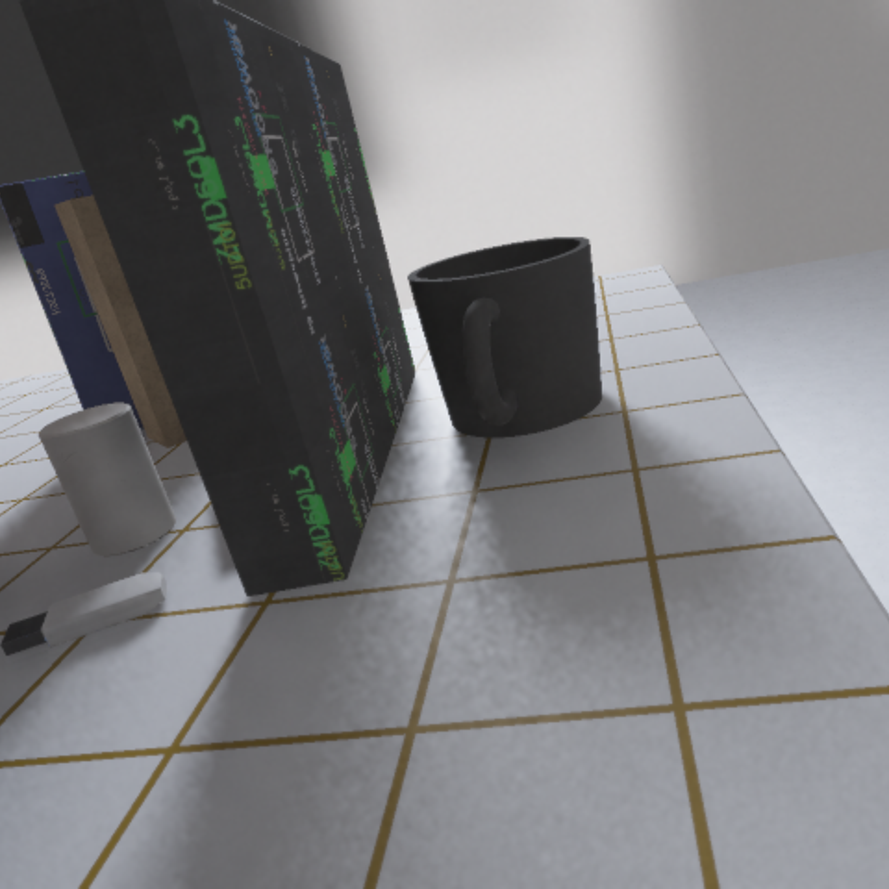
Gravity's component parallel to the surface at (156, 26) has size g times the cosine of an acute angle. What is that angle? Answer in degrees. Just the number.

0

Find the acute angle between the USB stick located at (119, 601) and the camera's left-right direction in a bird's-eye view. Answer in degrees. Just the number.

18

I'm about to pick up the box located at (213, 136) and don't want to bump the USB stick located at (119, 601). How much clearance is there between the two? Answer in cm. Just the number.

2.8

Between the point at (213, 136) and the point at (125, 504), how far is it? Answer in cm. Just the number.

14.7

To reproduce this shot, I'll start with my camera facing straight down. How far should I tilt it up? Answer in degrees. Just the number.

69

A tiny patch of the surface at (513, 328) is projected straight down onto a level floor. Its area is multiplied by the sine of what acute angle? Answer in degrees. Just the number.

3

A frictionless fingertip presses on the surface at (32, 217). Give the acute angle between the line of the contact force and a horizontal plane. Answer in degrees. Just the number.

10

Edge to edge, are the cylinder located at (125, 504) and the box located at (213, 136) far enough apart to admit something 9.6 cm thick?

no

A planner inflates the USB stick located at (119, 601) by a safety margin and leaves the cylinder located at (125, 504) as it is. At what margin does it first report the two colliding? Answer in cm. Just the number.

3.6

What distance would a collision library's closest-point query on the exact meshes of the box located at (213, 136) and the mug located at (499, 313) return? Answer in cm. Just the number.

2.1

